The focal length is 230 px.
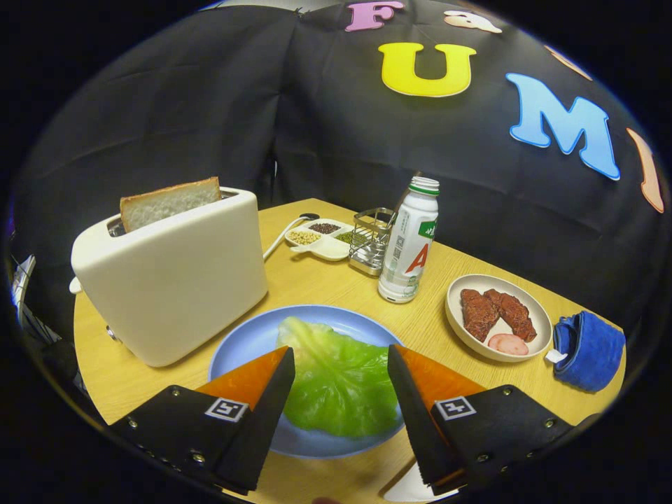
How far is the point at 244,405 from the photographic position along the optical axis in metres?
0.064

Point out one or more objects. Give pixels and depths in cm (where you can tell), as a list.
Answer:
- lighter rib (309,344)
- round light-blue plate (243,343): 24.1 cm

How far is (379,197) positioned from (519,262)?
1.572 ft

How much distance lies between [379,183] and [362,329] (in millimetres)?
541

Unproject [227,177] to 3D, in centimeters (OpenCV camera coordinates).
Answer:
(-44.4, -35.3, 81.8)

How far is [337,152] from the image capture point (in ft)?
2.387

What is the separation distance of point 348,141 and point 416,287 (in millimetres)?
599

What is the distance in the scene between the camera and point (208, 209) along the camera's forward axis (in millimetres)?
202

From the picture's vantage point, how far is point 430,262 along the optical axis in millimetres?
482

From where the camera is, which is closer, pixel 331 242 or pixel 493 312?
pixel 493 312

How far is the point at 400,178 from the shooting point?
2.058 ft

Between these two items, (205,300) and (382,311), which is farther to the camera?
(382,311)

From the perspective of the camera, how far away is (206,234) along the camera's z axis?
0.669 feet

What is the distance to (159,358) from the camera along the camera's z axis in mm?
178

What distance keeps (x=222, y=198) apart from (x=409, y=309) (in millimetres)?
329

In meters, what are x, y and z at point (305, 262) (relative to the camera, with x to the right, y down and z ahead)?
(-0.062, 0.023, 0.461)

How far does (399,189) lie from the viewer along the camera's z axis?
25.30 inches

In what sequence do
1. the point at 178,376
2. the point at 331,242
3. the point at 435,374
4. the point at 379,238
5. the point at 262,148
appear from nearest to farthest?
the point at 435,374
the point at 178,376
the point at 379,238
the point at 331,242
the point at 262,148
